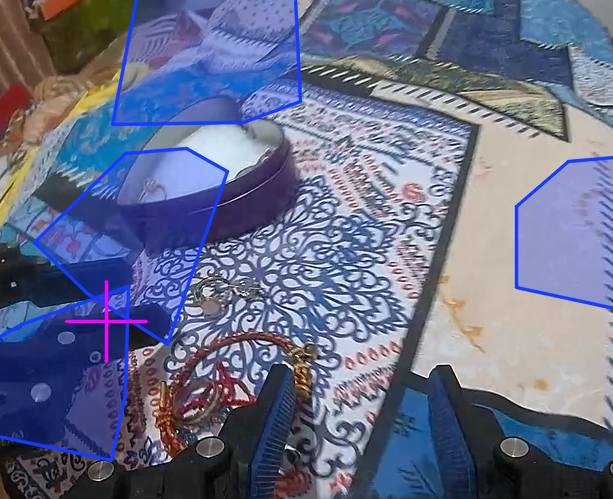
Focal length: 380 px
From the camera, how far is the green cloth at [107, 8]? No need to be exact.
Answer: Roughly 119 cm.
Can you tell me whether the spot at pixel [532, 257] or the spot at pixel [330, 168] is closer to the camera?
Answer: The spot at pixel [532, 257].
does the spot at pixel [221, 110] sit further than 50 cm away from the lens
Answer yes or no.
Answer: No.
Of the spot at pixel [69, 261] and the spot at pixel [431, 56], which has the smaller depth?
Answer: The spot at pixel [69, 261].
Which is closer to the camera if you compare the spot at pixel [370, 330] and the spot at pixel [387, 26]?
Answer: The spot at pixel [370, 330].
